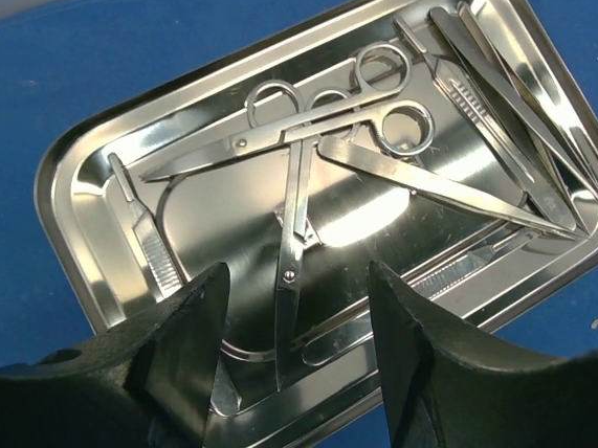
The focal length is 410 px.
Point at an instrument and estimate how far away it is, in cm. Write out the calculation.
Location: (549, 201)
Edge pixels: (398, 18), (570, 229)
Apparent size = sqrt((570 - 398)**2 + (229 - 18)**2) = 272 px
Physical size ~ 13.3 cm
Distance from the camera = focal length * physical size / apparent size = 410 * 13.3 / 272 = 20.0 cm
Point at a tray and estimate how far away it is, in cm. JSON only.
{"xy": [486, 269], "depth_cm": 19.0}
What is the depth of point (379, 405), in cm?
17.8
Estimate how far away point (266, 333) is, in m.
0.177
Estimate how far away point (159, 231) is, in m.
0.179
